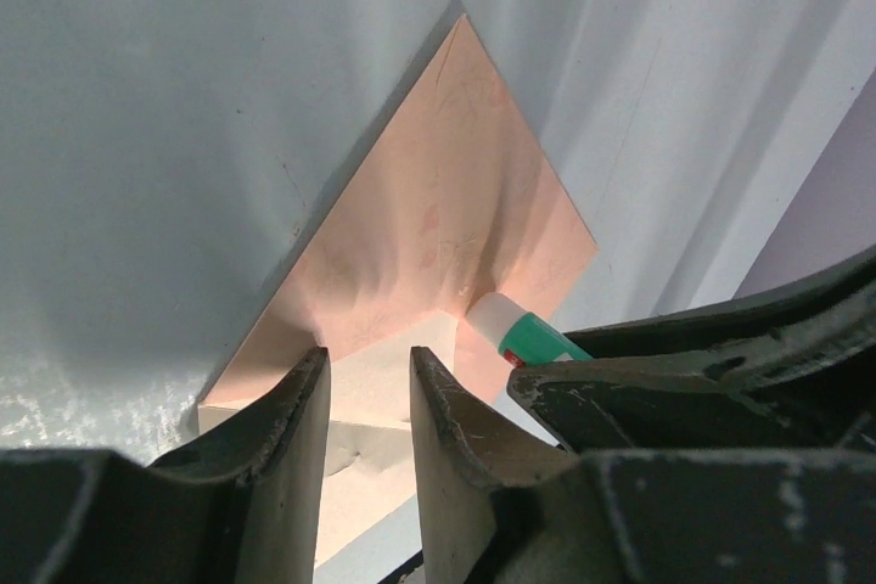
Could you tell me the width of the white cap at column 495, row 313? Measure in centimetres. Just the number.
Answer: 1.5
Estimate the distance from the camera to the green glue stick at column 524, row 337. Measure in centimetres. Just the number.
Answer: 17.9
